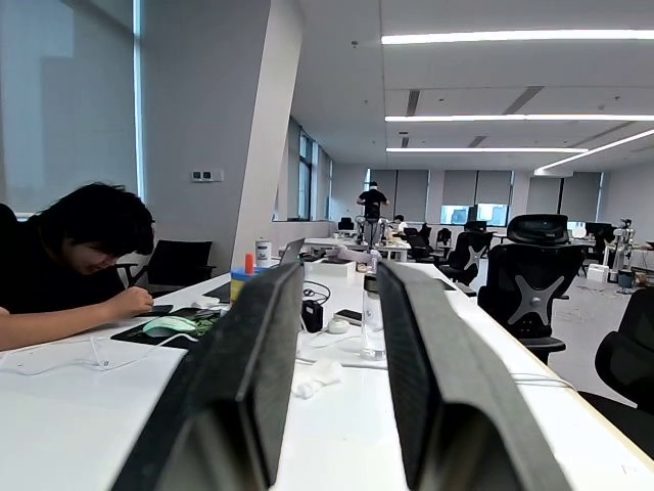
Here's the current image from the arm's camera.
**The spot at (94, 266) is how far from the camera? Give it in centimeters. Round it. Number only.**
88

**Could you check which is nearer to the camera, the spot at (384, 453) or the spot at (512, 342)?**
spot at (384, 453)

**How far does the spot at (611, 471) lie from the point of view of this shot? Give it in centimeters. Round it. Number only.**
38

**Need the farther of the spot at (534, 287) and the spot at (395, 280) from the camera.**
spot at (534, 287)

**What distance separates the spot at (221, 291) from the camera? Give it in centimeters. Round it. Number only.**
120

